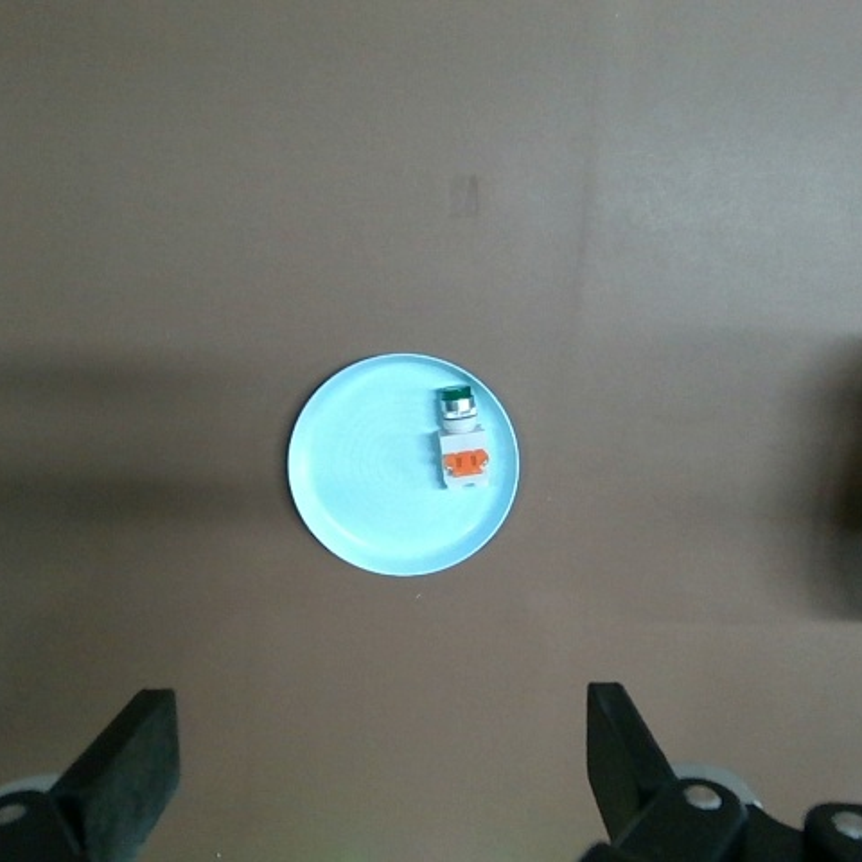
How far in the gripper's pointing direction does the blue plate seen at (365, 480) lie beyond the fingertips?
approximately 40.6 centimeters
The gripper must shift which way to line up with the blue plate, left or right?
left
